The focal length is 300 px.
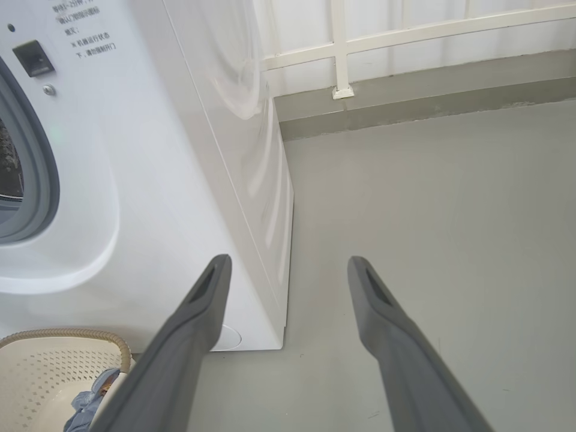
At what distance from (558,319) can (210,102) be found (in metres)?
0.529

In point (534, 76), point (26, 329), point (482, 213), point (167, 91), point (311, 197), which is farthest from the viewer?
point (534, 76)

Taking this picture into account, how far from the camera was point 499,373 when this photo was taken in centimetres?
37.4

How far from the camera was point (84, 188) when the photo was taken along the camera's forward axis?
0.272 m

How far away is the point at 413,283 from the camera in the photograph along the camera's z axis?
1.633ft

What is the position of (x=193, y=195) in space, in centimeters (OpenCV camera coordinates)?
(-8.0, -1.8, 24.9)

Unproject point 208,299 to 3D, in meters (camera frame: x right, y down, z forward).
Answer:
(-0.021, 0.022, 0.079)

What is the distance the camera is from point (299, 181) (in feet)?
2.590

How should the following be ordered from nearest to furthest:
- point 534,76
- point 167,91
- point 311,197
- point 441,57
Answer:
point 167,91, point 311,197, point 534,76, point 441,57

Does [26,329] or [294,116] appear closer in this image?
[26,329]

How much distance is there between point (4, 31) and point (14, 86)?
0.041 m

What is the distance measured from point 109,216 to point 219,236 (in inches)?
4.35

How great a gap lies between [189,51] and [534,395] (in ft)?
1.721

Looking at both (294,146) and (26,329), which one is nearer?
(26,329)

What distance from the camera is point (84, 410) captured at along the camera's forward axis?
0.344 m

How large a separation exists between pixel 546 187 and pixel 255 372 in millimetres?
660

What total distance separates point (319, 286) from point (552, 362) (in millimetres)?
331

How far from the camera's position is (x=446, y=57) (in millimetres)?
988

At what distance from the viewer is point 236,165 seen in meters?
0.317

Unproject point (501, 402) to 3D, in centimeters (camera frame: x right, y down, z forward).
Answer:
(25.8, 22.6, 35.0)

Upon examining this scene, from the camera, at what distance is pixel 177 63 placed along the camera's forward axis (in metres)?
0.212

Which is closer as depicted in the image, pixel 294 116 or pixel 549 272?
pixel 549 272

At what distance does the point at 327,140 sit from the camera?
92.5 centimetres
